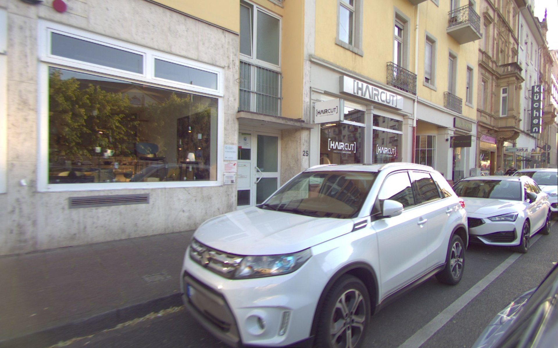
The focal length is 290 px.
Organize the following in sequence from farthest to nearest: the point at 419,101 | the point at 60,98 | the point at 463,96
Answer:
1. the point at 463,96
2. the point at 419,101
3. the point at 60,98

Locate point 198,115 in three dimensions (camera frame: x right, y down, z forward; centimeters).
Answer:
(-207, -142, 775)

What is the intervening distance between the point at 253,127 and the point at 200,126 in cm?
146

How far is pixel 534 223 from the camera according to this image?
5.67 meters

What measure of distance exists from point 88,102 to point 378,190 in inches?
539

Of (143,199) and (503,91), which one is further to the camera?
(503,91)

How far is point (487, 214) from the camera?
5.40 meters

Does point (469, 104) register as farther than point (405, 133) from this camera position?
Yes

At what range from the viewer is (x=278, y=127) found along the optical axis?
343 inches

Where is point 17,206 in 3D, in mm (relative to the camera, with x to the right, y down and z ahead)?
(-3852, 523, 4312)

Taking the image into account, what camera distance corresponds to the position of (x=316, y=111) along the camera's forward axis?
849cm

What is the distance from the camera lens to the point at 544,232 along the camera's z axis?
718 cm

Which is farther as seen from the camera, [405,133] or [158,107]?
[405,133]

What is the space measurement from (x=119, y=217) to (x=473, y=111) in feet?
66.4

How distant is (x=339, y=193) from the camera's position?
14.3 ft

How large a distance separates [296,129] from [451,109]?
11.3 m

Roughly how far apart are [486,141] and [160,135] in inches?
813

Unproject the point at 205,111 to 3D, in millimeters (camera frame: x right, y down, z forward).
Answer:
(-1767, -1463, 7346)

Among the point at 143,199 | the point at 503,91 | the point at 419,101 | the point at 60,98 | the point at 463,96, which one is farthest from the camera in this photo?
the point at 503,91

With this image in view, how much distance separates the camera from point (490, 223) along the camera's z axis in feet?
17.6

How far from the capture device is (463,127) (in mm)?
16808

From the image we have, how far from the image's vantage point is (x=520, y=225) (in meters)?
5.28

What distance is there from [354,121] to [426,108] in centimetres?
553
